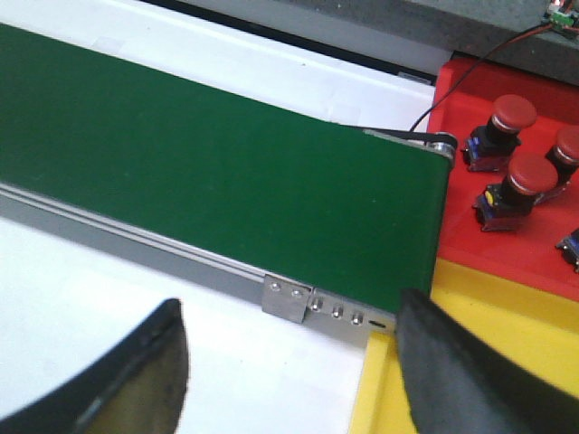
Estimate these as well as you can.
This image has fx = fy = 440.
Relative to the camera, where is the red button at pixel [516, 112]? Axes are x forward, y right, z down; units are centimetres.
38.7, 19.7, -8.1
